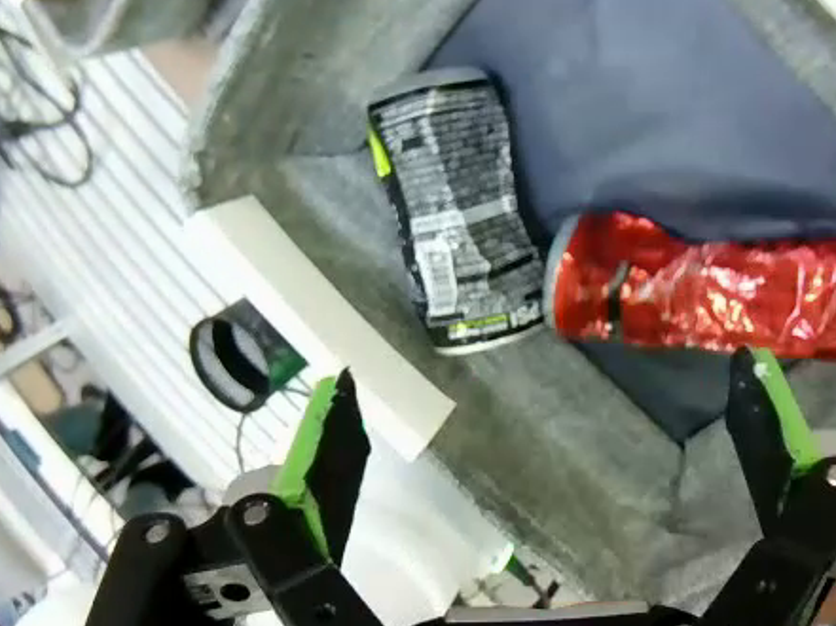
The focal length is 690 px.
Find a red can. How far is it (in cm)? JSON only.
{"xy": [634, 283], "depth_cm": 27.3}
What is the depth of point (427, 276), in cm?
28.9
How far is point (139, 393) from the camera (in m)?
0.69
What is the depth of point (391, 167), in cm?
28.5
